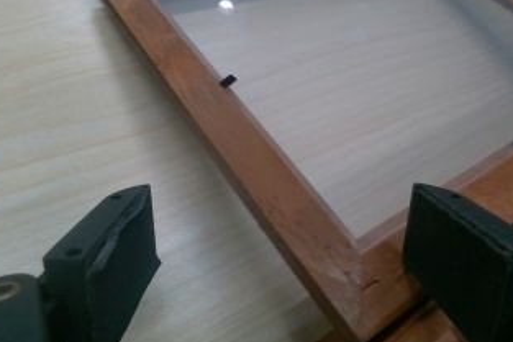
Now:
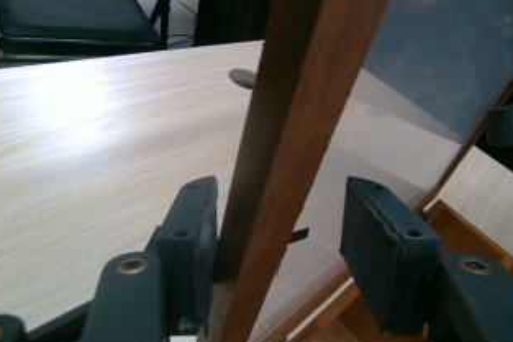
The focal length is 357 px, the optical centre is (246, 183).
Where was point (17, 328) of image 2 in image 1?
on the gripper
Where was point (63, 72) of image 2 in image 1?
out of view
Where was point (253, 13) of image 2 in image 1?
out of view
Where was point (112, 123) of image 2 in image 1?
out of view
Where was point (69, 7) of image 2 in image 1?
out of view
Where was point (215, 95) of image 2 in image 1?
out of view
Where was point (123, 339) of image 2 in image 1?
on the gripper
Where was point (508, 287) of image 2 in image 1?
on the gripper
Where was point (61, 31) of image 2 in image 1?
out of view
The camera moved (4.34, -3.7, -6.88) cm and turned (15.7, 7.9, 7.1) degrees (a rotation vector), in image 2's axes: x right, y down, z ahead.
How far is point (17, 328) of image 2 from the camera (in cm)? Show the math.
Match in image 1: it moves with the camera, so can't triangulate
Estimated depth ≈ 5.4 cm
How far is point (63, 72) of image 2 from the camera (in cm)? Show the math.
Match in image 1: out of view, so can't triangulate
Estimated depth ≈ 35.8 cm
